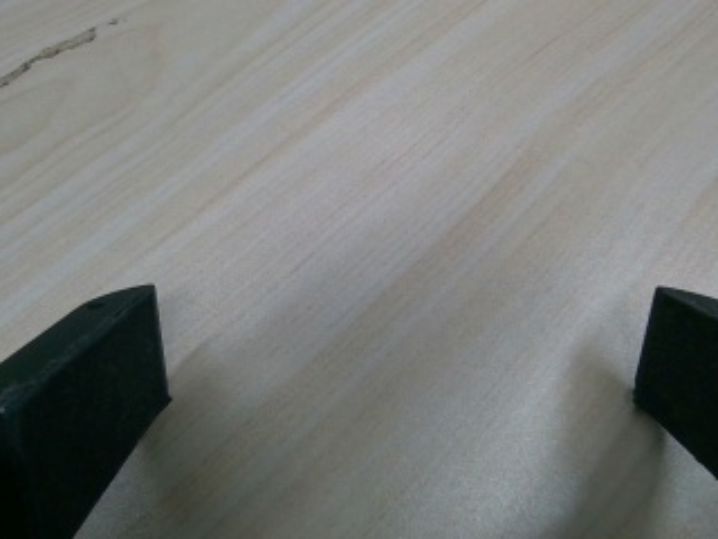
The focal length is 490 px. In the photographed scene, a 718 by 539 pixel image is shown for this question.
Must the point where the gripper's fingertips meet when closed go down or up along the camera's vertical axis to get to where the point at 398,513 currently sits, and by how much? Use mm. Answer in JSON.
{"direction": "down", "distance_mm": 37}

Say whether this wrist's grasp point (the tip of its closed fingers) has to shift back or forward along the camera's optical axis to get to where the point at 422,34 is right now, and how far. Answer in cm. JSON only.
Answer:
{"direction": "forward", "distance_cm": 3.2}

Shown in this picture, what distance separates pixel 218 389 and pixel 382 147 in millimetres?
71

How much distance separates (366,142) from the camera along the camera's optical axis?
127mm

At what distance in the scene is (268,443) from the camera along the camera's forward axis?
0.094 m

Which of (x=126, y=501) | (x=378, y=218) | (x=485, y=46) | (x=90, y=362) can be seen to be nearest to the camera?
(x=90, y=362)

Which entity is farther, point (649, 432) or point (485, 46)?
point (485, 46)

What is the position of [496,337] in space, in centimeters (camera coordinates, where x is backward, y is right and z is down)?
(-10.3, 2.9, 1.4)

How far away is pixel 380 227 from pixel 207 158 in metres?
0.048

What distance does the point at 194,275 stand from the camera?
10.9cm

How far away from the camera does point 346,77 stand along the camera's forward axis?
0.449 ft

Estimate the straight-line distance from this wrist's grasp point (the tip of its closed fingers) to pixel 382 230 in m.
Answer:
0.017

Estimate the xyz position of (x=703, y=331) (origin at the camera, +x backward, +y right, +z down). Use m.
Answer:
(-0.068, 0.048, 0.009)

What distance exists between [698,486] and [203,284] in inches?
4.20

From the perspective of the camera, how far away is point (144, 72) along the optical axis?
13.7 centimetres

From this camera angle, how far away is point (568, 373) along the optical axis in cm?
10.0

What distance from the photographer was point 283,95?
13.4 centimetres

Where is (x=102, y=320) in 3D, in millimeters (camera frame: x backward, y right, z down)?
(-71, -38, 7)

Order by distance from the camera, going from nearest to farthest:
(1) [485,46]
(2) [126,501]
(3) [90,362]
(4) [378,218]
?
(3) [90,362] < (2) [126,501] < (4) [378,218] < (1) [485,46]

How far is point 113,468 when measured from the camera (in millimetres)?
72

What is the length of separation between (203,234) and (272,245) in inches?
0.66

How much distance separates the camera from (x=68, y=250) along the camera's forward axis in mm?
112

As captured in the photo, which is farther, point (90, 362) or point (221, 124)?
point (221, 124)

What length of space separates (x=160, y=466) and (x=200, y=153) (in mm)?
75

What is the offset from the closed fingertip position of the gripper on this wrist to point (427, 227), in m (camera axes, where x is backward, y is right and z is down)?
(-0.002, 0.007, -0.017)

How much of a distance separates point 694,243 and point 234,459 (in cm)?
11.3
